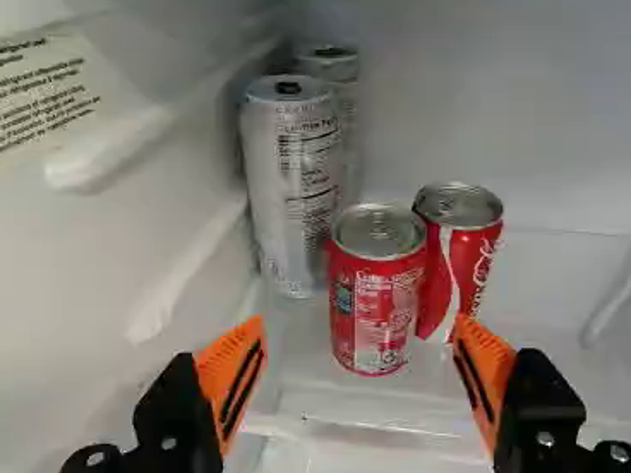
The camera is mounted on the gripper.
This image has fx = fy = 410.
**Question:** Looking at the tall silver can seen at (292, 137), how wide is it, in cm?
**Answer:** 6.2

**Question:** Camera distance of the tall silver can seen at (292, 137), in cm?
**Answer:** 25.1

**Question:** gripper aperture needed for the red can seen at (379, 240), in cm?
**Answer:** 5.3

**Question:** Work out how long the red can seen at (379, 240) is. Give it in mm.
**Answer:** 109

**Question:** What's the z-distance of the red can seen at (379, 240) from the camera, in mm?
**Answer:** 233

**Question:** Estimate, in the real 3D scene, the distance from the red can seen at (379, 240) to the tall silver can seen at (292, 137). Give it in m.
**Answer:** 0.085

